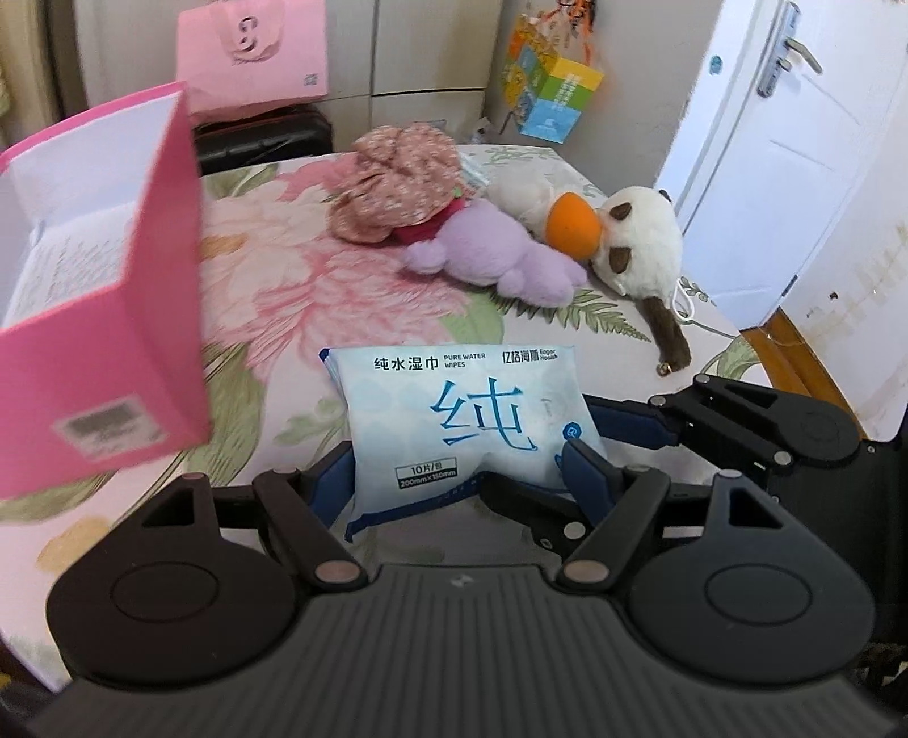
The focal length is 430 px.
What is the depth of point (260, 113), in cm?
72.1
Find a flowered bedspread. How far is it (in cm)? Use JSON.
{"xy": [285, 290], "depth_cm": 26.2}
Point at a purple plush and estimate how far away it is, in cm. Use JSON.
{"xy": [480, 244], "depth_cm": 26.9}
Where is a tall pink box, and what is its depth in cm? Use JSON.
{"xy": [102, 380], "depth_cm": 11.9}
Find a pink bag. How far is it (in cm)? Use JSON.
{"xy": [247, 57], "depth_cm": 60.7}
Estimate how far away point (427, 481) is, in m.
0.14
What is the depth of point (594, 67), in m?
0.67
